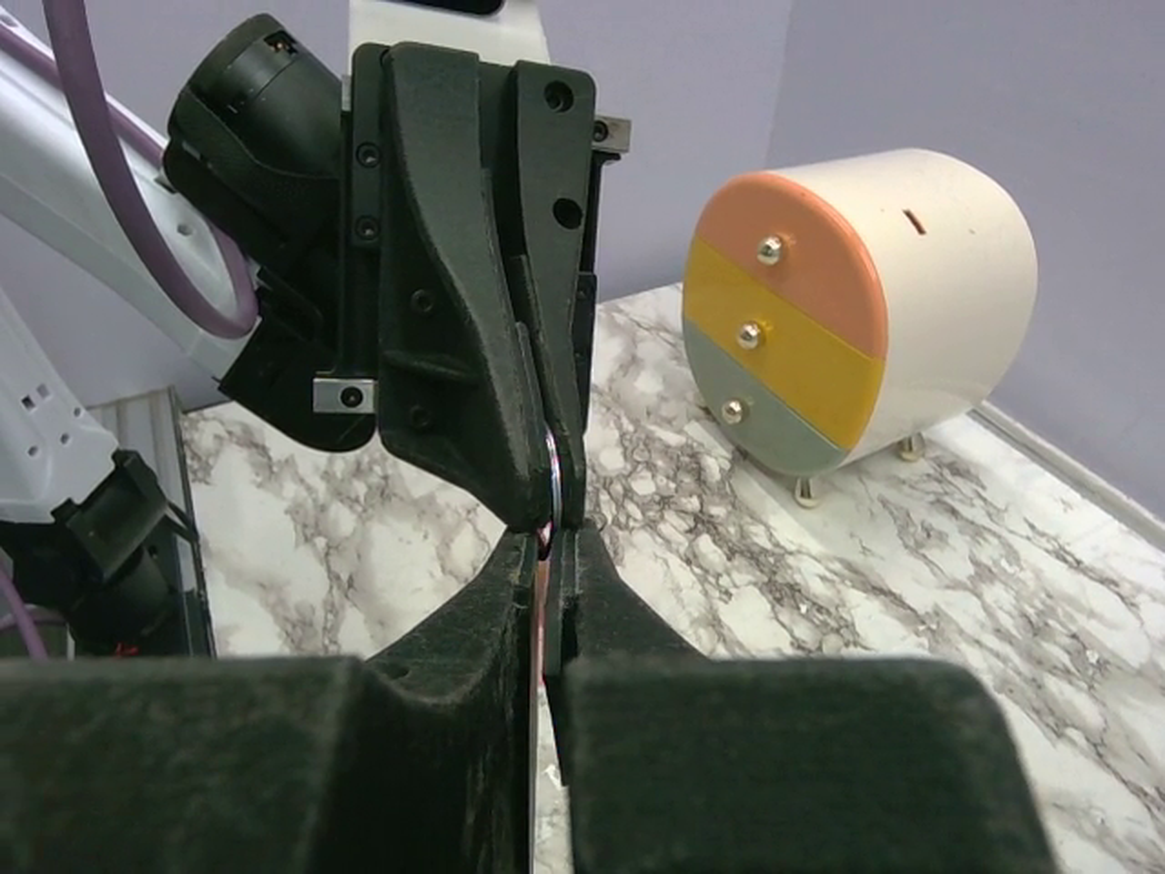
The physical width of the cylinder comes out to 28.0 cm.
